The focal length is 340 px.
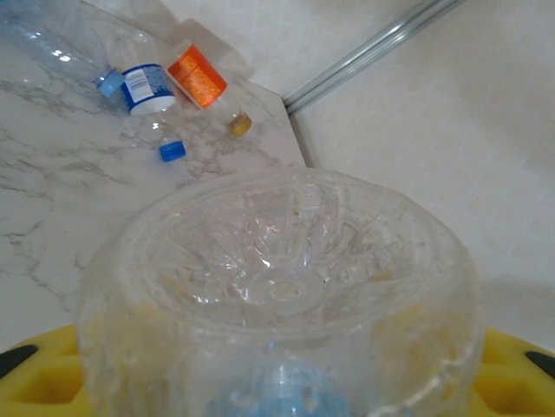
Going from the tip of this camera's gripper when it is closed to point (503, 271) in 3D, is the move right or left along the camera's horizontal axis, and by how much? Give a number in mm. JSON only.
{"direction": "right", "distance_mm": 396}

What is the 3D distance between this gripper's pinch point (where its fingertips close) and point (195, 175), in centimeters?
39.7

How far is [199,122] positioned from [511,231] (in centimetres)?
55.5

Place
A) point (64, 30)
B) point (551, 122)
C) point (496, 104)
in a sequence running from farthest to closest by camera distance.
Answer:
point (496, 104) → point (551, 122) → point (64, 30)

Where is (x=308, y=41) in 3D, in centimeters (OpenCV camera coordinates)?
(6.1, -31.6, 64.6)

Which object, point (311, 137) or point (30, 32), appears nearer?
point (30, 32)

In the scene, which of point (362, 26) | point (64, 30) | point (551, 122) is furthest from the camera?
point (362, 26)

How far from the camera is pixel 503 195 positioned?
58.8 cm

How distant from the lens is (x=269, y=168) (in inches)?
24.92

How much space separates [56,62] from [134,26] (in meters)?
0.18

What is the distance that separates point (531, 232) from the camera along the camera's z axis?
0.56 m

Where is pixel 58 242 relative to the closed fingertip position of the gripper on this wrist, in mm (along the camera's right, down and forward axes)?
(-195, 2, 204)

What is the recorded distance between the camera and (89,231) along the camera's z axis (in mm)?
325

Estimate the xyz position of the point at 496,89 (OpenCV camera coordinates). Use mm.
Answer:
(390, -209, 595)

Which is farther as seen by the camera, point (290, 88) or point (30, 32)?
point (290, 88)

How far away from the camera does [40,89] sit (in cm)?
34.2

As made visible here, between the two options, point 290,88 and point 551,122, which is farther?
point 290,88

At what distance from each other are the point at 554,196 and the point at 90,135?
0.68m

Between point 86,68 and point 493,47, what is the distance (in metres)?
0.65

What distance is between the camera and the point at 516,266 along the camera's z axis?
576 mm

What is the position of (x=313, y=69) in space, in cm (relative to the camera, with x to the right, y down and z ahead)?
(8.1, -30.1, 73.9)

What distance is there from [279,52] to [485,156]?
426 millimetres

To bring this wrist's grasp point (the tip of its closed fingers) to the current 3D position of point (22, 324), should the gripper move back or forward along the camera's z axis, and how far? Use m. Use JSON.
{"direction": "forward", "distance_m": 0.161}

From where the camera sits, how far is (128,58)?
0.40 meters

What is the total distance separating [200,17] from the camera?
0.52 metres

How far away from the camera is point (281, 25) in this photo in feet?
1.92

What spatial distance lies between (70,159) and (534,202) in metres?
0.68
